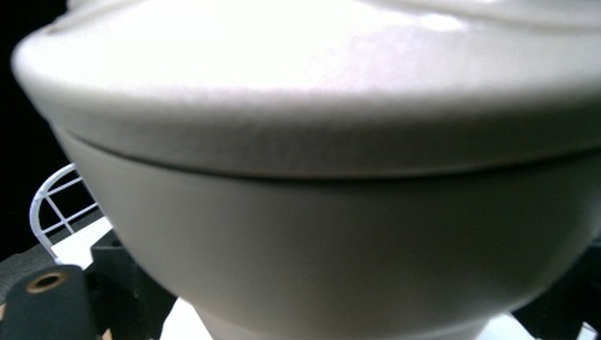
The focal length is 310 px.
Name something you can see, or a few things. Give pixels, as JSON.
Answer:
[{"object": "tumbler", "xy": [319, 213]}]

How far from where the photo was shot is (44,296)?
6.3 centimetres

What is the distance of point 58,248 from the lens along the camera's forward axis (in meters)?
0.226
